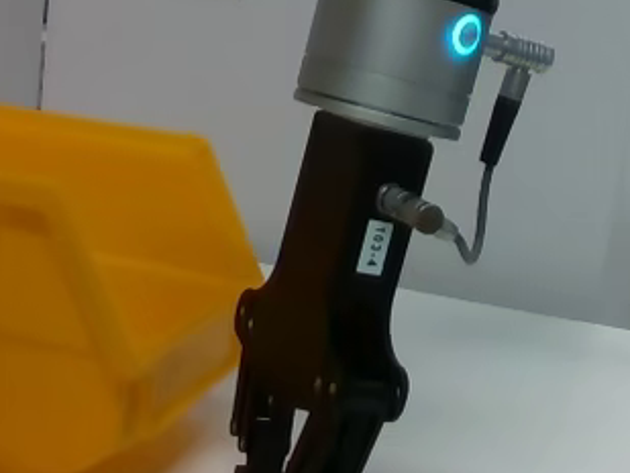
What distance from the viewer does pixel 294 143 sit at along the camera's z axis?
0.840 m

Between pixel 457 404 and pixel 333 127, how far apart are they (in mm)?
264

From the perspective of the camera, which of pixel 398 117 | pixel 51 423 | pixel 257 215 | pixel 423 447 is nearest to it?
pixel 398 117

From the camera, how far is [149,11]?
33.14 inches

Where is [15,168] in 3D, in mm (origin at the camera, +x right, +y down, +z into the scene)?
(-137, -31, 568)

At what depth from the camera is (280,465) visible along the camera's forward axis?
16.58 inches

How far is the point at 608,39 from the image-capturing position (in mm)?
790

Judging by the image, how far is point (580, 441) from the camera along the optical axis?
1.894 ft

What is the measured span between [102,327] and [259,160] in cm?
42.8

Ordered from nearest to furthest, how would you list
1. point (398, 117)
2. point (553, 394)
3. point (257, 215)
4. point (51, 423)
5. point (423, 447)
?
point (398, 117) < point (51, 423) < point (423, 447) < point (553, 394) < point (257, 215)

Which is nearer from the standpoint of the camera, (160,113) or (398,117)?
(398,117)

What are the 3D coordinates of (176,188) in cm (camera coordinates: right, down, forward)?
(-6.1, -2.1, 54.9)

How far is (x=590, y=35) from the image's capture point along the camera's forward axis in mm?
791

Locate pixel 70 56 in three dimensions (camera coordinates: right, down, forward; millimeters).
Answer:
(-170, -125, 858)

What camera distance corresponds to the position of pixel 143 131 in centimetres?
55.7

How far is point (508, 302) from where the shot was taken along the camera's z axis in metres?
0.834

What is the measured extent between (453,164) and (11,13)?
308 millimetres

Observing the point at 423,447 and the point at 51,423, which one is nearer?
the point at 51,423

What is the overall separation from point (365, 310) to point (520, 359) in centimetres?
32.1

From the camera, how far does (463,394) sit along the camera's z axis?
2.033 ft

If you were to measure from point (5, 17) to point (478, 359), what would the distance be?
38.2 cm

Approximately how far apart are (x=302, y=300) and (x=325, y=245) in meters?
0.020

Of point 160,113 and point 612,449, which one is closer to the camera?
point 612,449
